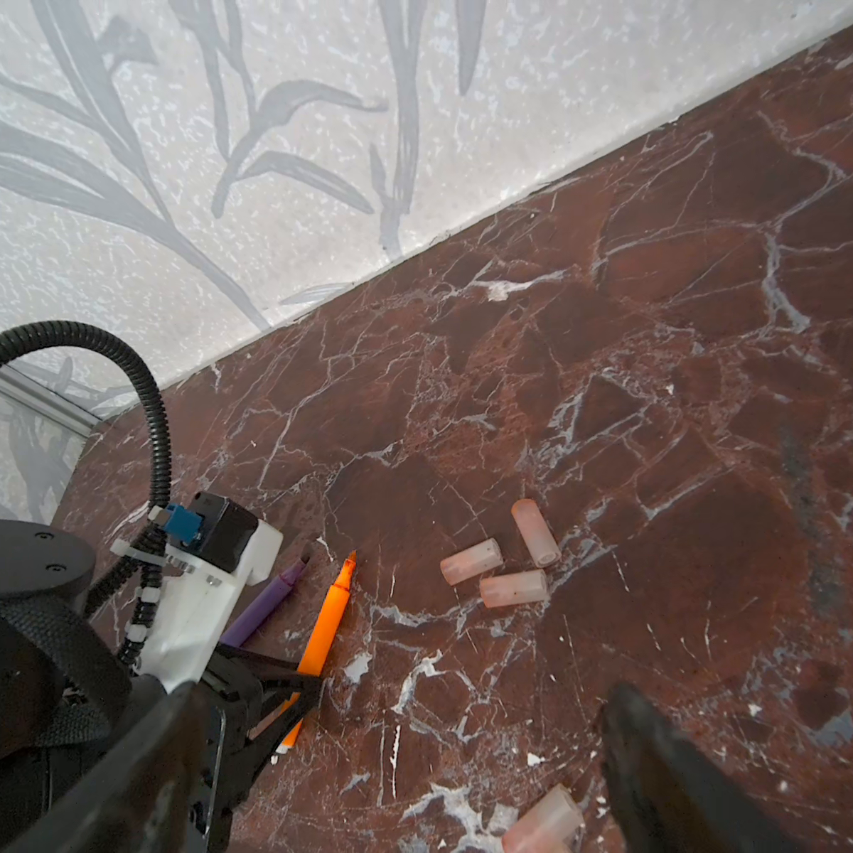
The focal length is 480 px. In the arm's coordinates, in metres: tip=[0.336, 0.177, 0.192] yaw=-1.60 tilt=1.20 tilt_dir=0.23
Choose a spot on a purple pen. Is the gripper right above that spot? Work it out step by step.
Purple pen: pixel (260, 608)
Where the gripper would land: (613, 772)
Gap right in the image ≈ -0.226 m
Gap up in the image ≈ 0.106 m
Image right, in the arm's axes = (cos(yaw), sin(yaw)) = (cos(-1.60), sin(-1.60)) = (-0.029, -1.000)
Image up, in the arm's axes = (-sin(yaw), cos(yaw)) = (1.000, -0.029)
Move = gap right × image right + gap up × image up = -0.226 × (-0.029, -1.000) + 0.106 × (1.000, -0.029) = (0.113, 0.223) m
New position = tip + move = (0.336, 0.177) + (0.113, 0.223) = (0.449, 0.400) m
Length of the move = √(0.113² + 0.223²) = 0.250 m
Lined up (within 0.02 m)? 0.250 ≥ 0.02, so no
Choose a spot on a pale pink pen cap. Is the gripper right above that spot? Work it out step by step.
Pale pink pen cap: pixel (544, 552)
Where the gripper would land: (613, 772)
Gap right in the image ≈ -0.008 m
Gap up in the image ≈ 0.096 m
Image right, in the arm's axes = (cos(yaw), sin(yaw)) = (cos(-1.60), sin(-1.60)) = (-0.029, -1.000)
Image up, in the arm's axes = (-sin(yaw), cos(yaw)) = (1.000, -0.029)
Move = gap right × image right + gap up × image up = -0.008 × (-0.029, -1.000) + 0.096 × (1.000, -0.029) = (0.096, 0.005) m
New position = tip + move = (0.336, 0.177) + (0.096, 0.005) = (0.432, 0.182) m
Length of the move = √(0.096² + 0.005²) = 0.096 m
Lined up (within 0.02 m)? 0.096 ≥ 0.02, so no
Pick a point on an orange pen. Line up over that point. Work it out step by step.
Orange pen: pixel (326, 626)
Where the gripper would land: (613, 772)
Gap right in the image ≈ -0.161 m
Gap up in the image ≈ 0.083 m
Image right, in the arm's axes = (cos(yaw), sin(yaw)) = (cos(-1.60), sin(-1.60)) = (-0.029, -1.000)
Image up, in the arm's axes = (-sin(yaw), cos(yaw)) = (1.000, -0.029)
Move = gap right × image right + gap up × image up = -0.161 × (-0.029, -1.000) + 0.083 × (1.000, -0.029) = (0.088, 0.159) m
New position = tip + move = (0.336, 0.177) + (0.088, 0.159) = (0.424, 0.336) m
Length of the move = √(0.088² + 0.159²) = 0.182 m
Lined up to begin with (within 0.02 m)? 0.182 ≥ 0.02, so no
